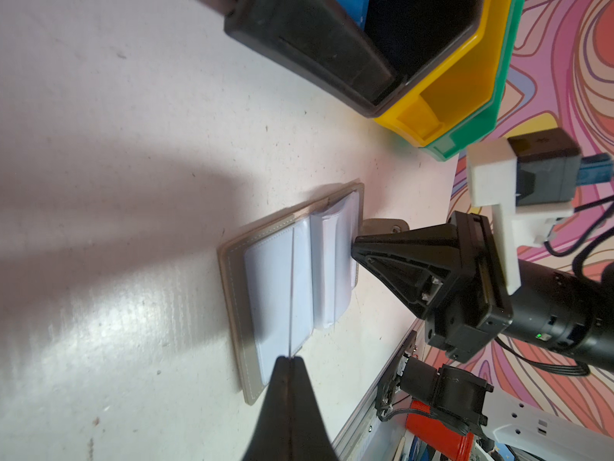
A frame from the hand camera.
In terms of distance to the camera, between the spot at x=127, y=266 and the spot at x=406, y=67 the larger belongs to the spot at x=406, y=67.
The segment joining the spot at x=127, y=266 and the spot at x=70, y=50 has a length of 7 centimeters.
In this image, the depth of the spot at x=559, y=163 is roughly 14 centimeters.
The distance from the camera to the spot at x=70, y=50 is 7 centimeters.
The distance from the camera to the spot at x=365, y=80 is 14 centimeters.
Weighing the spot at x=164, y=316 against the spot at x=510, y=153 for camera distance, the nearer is the spot at x=164, y=316.
